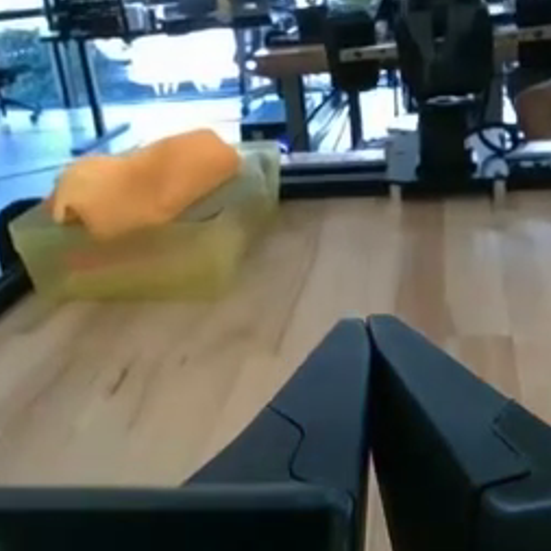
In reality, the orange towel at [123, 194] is 7cm wide.
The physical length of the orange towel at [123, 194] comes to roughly 16cm.
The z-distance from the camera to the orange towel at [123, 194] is 56cm.
